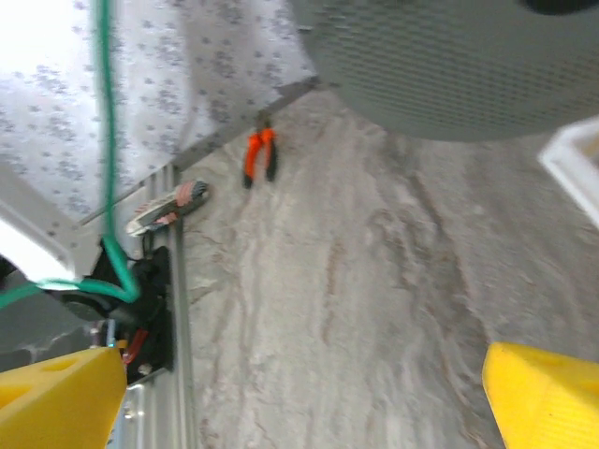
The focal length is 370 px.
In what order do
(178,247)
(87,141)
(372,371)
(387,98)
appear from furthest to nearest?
(87,141)
(178,247)
(372,371)
(387,98)

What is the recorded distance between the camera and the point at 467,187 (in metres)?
0.389

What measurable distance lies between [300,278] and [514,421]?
348 millimetres

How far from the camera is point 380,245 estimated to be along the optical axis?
0.401 m

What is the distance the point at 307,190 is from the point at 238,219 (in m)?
0.113

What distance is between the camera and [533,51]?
5.53 inches

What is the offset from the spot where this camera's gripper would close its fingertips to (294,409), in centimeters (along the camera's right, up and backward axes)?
(-0.7, -14.1, -25.5)

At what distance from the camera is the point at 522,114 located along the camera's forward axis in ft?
0.565

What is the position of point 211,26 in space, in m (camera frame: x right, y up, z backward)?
(-0.140, 0.309, -0.565)

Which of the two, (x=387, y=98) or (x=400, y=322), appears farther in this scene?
(x=400, y=322)

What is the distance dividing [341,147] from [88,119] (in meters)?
0.435

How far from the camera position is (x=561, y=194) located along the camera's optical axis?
0.340 meters

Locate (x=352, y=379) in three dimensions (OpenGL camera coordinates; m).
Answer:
(0.048, -0.144, -0.339)

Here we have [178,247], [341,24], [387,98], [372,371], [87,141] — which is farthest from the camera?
[87,141]

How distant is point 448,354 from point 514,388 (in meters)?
0.256

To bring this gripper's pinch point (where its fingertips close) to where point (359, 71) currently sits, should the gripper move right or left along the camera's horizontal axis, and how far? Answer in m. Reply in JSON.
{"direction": "right", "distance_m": 0.023}

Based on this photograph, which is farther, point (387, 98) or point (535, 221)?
point (535, 221)

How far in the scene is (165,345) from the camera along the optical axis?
1.508 feet

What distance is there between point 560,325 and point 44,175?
0.795m

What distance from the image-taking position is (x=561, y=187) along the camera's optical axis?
343mm

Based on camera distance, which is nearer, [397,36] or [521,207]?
[397,36]

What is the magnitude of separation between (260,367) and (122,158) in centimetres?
50.1

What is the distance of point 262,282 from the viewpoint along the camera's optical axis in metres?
0.451

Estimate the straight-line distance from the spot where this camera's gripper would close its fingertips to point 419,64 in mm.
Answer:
121

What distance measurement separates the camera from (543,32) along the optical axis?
5.23 inches

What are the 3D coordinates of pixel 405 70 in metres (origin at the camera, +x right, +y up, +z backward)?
(0.042, 0.062, -0.146)

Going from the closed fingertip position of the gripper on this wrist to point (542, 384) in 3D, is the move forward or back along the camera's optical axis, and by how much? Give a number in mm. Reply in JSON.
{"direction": "back", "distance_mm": 21}
